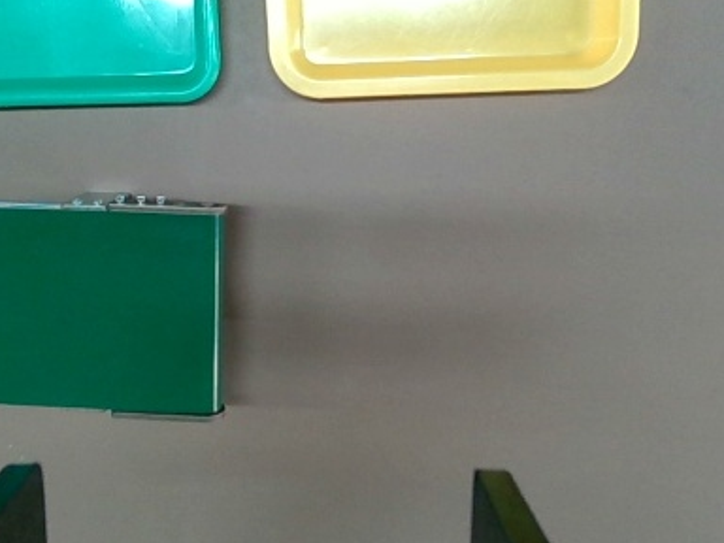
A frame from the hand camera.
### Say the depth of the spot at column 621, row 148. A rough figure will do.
57 centimeters

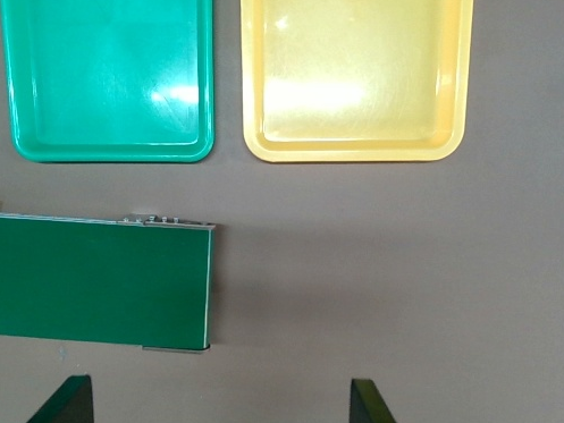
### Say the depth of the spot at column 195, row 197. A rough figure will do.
57 centimeters

